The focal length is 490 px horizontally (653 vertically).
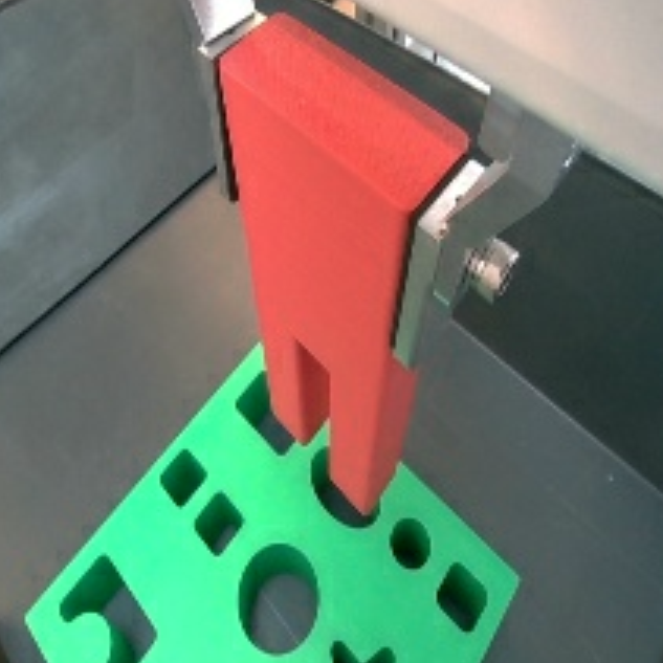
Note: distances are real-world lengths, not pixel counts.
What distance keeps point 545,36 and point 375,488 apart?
0.538 ft

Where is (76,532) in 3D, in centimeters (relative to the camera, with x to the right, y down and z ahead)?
(-20.4, 12.1, 37.6)

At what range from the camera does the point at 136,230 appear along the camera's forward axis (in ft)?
1.734

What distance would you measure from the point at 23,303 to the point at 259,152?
0.440 metres

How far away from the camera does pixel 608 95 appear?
0.067 m

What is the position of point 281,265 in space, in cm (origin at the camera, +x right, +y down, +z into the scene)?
(-1.6, -1.5, 15.3)

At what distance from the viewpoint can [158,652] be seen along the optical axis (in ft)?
0.961

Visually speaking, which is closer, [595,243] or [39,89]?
[595,243]

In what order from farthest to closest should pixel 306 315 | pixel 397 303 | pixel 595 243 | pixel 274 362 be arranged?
pixel 595 243 → pixel 274 362 → pixel 306 315 → pixel 397 303

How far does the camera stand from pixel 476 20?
0.246 ft

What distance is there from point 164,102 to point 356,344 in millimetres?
493

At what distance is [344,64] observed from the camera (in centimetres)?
12.2

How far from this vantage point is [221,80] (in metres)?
0.128

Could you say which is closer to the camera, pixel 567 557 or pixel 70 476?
pixel 567 557

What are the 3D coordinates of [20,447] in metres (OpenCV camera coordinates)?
(-0.274, 0.077, 0.410)

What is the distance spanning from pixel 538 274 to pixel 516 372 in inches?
3.25

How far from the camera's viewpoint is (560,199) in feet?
1.165

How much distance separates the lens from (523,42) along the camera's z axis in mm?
72

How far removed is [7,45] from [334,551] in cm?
47.5

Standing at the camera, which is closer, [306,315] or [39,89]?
[306,315]

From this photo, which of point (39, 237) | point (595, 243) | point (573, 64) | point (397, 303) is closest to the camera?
point (573, 64)

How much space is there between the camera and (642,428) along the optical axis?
387 mm

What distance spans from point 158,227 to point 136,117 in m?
0.094
